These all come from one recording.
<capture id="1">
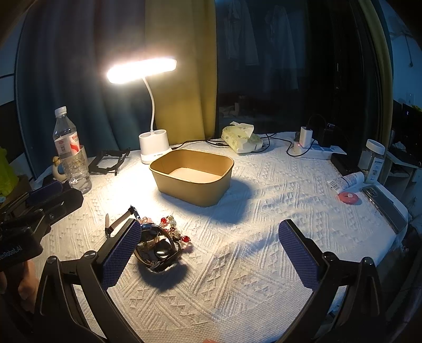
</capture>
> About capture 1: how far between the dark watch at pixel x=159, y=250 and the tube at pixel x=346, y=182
I'd say 413mm.
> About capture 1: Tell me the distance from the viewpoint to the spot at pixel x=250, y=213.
The spot at pixel x=250, y=213 sits about 270mm away.
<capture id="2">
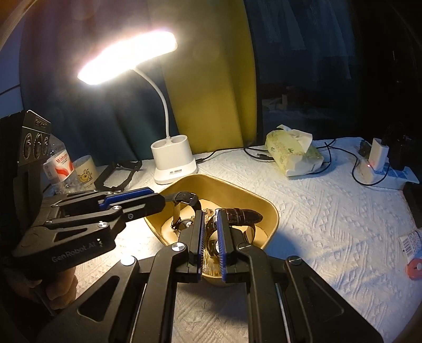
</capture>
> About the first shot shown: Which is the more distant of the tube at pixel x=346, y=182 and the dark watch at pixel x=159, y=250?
It's the tube.
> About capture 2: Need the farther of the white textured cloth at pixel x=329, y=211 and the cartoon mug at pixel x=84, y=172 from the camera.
I'd go with the cartoon mug.
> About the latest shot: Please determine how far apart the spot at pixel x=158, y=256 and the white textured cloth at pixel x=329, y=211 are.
About 256mm, straight-line.
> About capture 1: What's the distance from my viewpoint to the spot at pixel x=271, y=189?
Close to 327mm.
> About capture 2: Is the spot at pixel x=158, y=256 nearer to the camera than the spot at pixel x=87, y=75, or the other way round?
The spot at pixel x=158, y=256 is the nearer one.
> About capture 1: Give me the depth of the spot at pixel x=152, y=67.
Its depth is about 284mm.
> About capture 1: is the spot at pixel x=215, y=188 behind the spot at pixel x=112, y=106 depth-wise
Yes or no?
No
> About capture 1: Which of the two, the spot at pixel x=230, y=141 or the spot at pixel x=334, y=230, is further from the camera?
The spot at pixel x=230, y=141 is farther.
